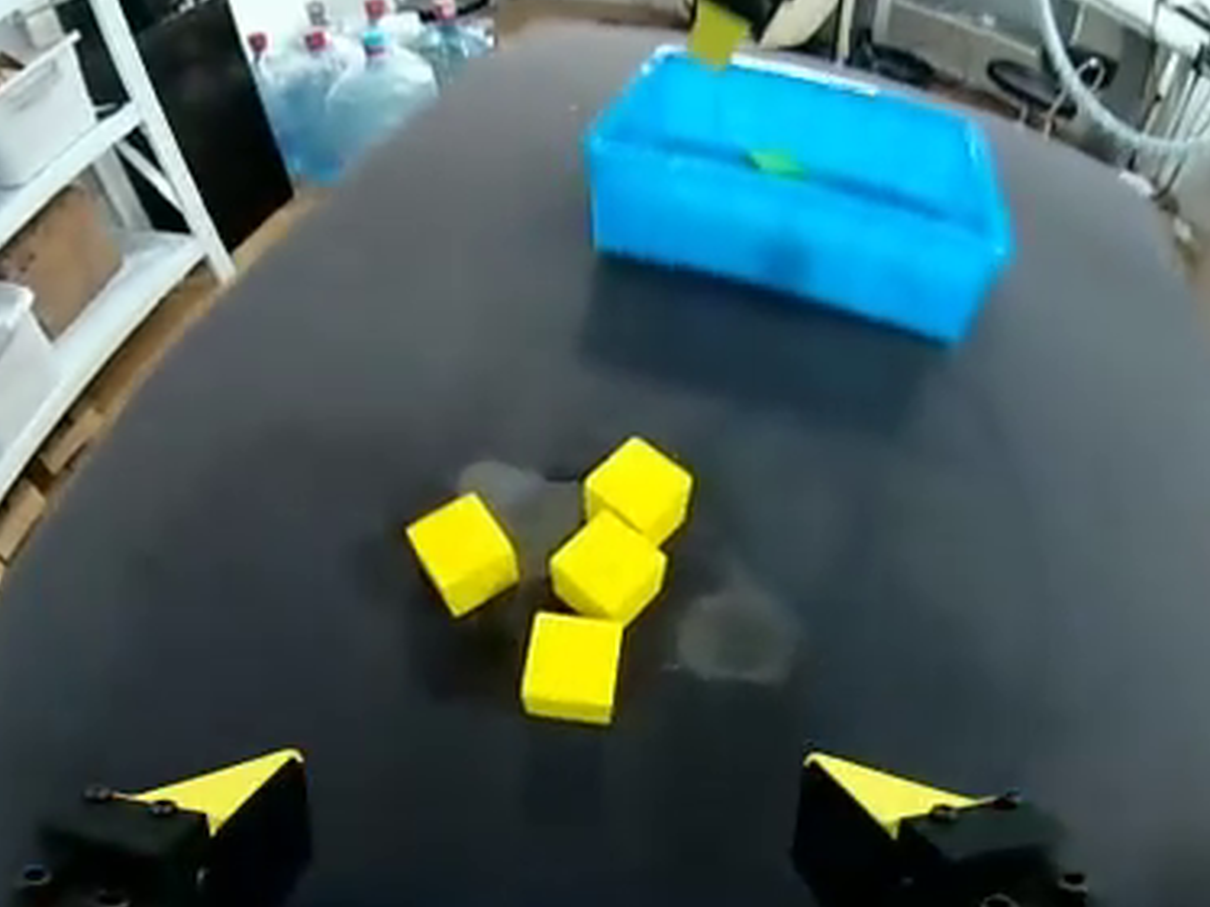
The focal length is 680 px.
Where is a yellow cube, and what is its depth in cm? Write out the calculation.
Pixel: (466, 553)
Edges: (439, 511), (492, 596)
Size in pixels = √((492 − 439)² + (596 − 511)²) = 100 px
Actual size ≈ 3.8 cm
Distance from the camera = focal length × actual size / size in pixels = 680 × 3.8 / 100 = 25.8 cm
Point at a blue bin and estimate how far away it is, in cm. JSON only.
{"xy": [837, 150], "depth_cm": 39.1}
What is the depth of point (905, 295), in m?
0.311
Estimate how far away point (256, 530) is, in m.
0.291
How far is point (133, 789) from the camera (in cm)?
22.9
